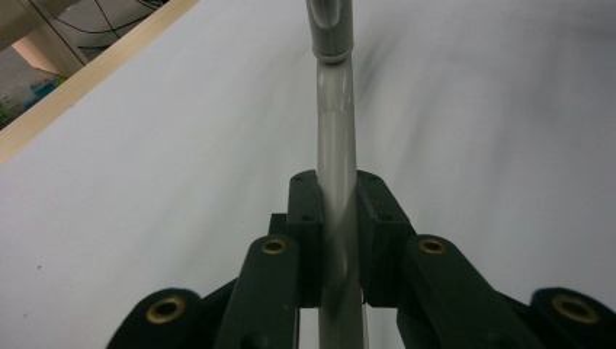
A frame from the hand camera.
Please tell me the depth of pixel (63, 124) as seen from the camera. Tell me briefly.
That's 33.1 cm.
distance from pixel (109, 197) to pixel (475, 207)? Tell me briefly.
Close to 28.6 cm.
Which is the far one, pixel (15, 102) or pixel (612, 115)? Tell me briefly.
I think pixel (15, 102).
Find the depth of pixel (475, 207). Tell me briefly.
21.3 cm.
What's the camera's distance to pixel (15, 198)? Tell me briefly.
The camera is 28.1 cm from pixel (15, 198).
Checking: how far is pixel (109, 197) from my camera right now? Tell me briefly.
I'd say 26.5 cm.
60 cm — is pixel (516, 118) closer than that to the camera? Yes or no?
yes
